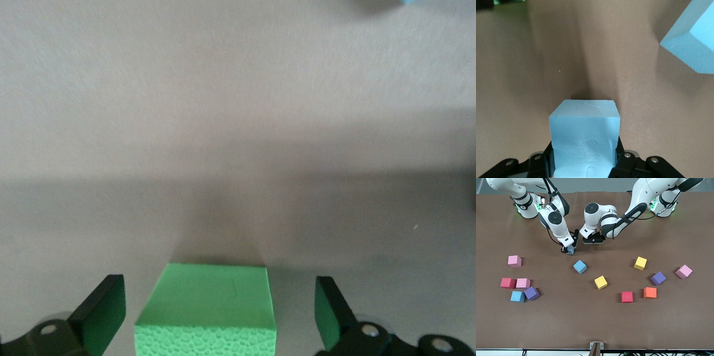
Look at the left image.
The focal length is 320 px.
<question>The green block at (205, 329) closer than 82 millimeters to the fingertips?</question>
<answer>Yep.</answer>
